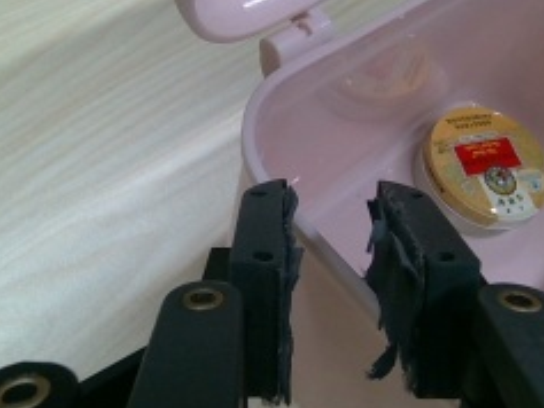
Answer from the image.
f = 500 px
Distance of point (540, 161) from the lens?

approximately 25.1cm

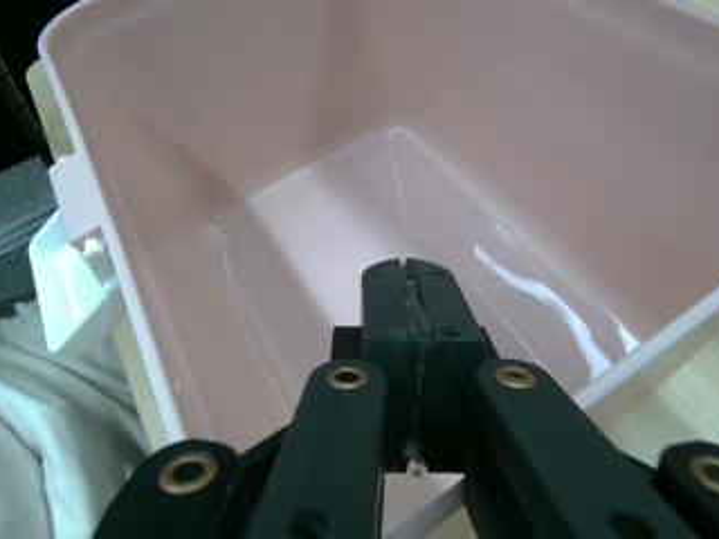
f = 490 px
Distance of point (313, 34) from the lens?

approximately 24.2cm

